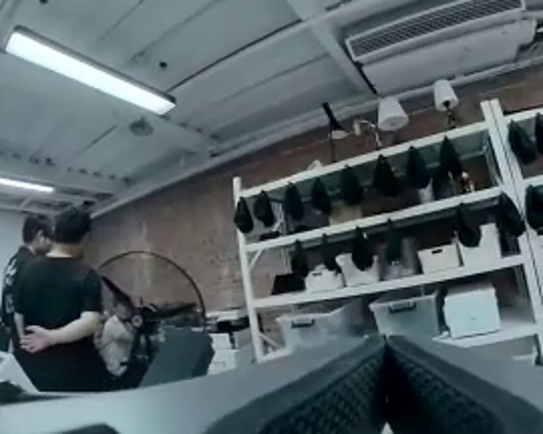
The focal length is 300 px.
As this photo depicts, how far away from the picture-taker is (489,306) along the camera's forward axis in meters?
1.527

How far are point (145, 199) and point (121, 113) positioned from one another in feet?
6.357

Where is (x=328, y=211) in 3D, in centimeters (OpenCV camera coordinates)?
(42.2, -3.6, 228.2)

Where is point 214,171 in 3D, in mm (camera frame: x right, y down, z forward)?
(-771, -590, 4206)

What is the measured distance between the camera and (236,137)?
4.025 meters

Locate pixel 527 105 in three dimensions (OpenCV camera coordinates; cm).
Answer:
(224.6, -102.7, 196.6)

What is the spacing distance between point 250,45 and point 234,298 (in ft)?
9.004

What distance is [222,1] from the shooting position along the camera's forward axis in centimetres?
202.3

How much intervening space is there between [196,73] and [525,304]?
3559mm

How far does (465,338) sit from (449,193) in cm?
99.0

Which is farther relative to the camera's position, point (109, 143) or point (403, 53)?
point (109, 143)

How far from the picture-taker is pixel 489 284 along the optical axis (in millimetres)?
1745

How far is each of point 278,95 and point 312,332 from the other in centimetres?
246.3

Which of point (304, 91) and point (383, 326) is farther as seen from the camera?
point (304, 91)

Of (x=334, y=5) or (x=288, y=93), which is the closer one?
(x=334, y=5)

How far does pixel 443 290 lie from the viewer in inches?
79.61

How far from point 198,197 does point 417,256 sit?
316.2cm

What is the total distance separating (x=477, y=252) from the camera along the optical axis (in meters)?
1.609

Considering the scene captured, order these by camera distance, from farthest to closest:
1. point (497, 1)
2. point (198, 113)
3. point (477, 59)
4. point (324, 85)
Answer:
point (198, 113) > point (324, 85) > point (477, 59) > point (497, 1)

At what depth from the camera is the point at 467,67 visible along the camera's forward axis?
2136 millimetres

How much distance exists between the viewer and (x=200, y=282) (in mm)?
4130

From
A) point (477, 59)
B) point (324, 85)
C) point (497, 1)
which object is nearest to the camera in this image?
point (497, 1)

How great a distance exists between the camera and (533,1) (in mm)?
1564
